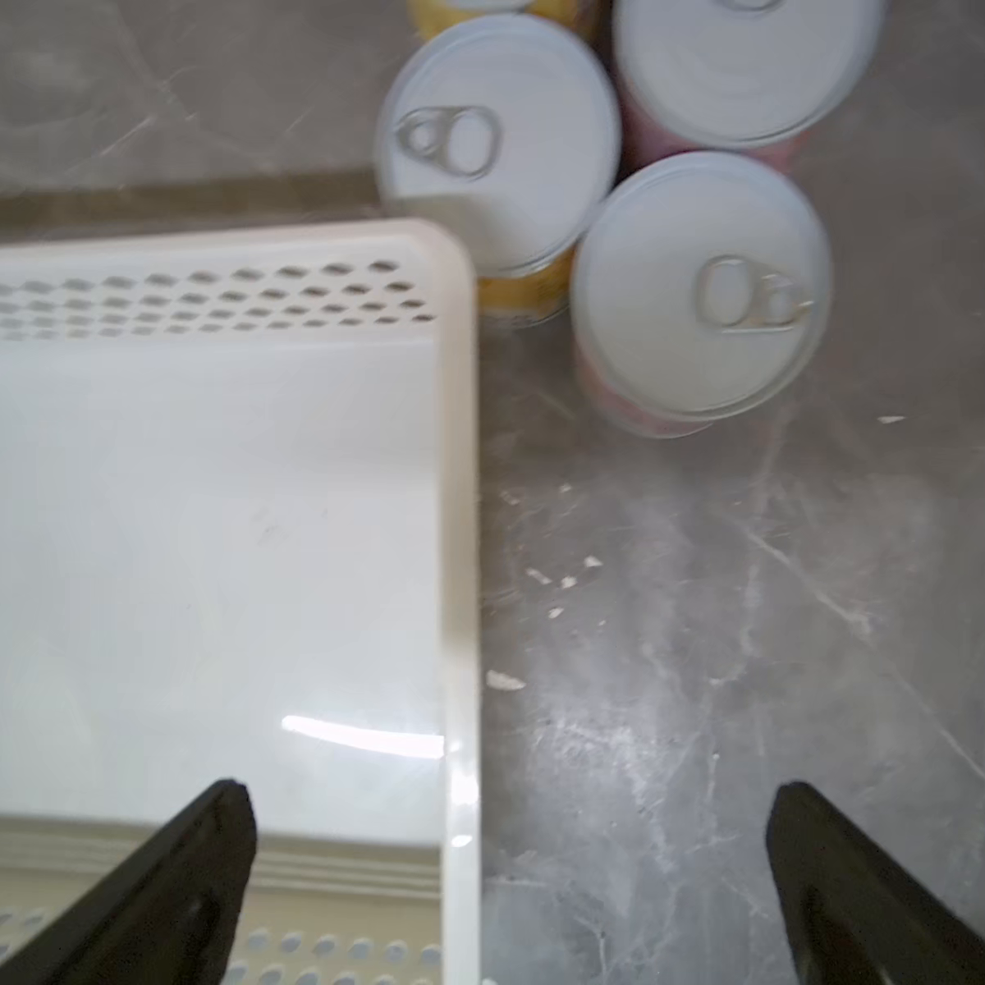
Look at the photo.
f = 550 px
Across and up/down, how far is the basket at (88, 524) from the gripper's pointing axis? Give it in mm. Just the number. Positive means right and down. [-194, 39]
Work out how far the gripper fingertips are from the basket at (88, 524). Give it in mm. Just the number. 255
